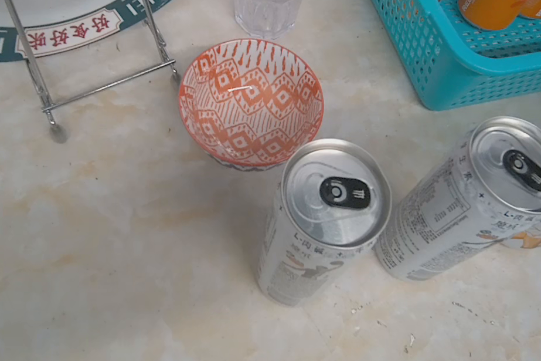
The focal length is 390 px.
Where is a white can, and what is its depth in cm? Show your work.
Pixel: (327, 218)
Edge pixels: (272, 208), (374, 242)
Size in the image = √((374 - 272)² + (242 - 208)²) = 108 px
Actual size ≈ 4.8 cm
Depth = focal length × actual size / size in the image = 390 × 4.8 / 108 = 17.3 cm
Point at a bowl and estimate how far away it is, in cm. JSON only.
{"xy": [249, 96], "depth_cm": 36.0}
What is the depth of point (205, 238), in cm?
31.2
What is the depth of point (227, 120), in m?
0.351
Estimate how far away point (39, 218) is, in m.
0.306
